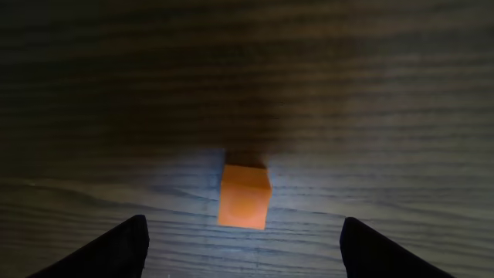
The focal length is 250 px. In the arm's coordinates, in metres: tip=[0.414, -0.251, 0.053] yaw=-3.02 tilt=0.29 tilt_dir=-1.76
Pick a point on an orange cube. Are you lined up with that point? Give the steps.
Orange cube: at (245, 185)
Going straight down, the gripper lands at: (240, 197)
Error right in the picture ~ 0.003 m
Error up in the picture ~ 0.005 m
Picture right, in the arm's axes = (cos(yaw), sin(yaw)) = (cos(-3.02), sin(-3.02)) = (-0.993, -0.121)
Picture up, in the arm's axes = (-sin(yaw), cos(yaw)) = (0.121, -0.993)
Move = error right * picture right + error up * picture up = 0.003 * (-0.993, -0.121) + 0.005 * (0.121, -0.993) = (-0.002, -0.005) m
Target = tip + move = (0.414, -0.251) + (-0.002, -0.005) = (0.412, -0.256) m
Length of the move = sqrt((-0.002)**2 + (-0.005)**2) = 0.005 m
Lined up (within 0.02 m)? 0.005 < 0.02, so yes
